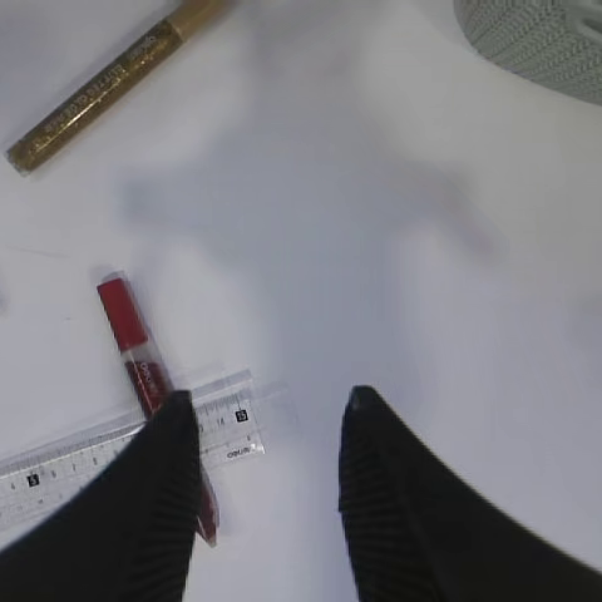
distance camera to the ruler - 28.5 cm.
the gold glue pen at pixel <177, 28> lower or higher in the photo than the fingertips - Higher.
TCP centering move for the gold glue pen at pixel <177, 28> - Left 3.8 cm / up 6.0 cm.
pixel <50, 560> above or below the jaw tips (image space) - Below.
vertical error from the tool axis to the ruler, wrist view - Down 13.3 cm.
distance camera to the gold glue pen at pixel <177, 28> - 29.1 cm.
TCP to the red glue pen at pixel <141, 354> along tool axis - 14.8 cm.
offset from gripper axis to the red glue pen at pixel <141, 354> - Left 5.7 cm / down 7.8 cm.
